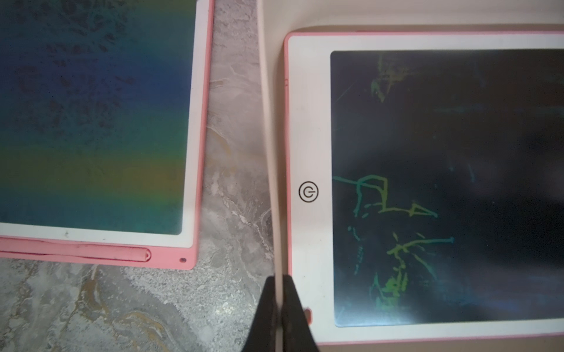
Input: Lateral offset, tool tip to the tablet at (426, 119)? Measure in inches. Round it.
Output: 4 in to the right
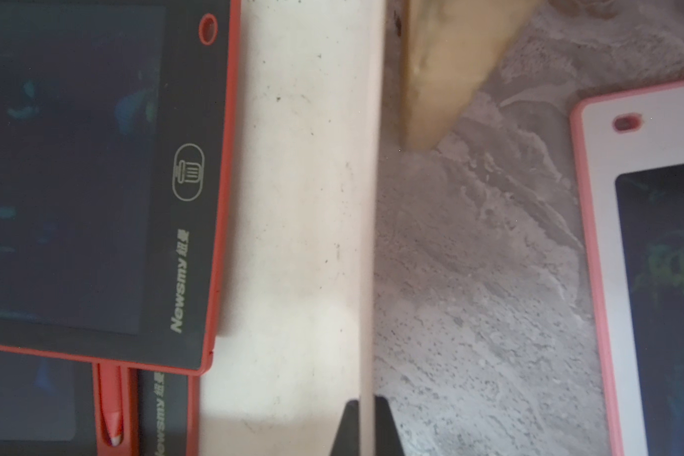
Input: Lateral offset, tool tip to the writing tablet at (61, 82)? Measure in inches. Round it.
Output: 5 in to the left
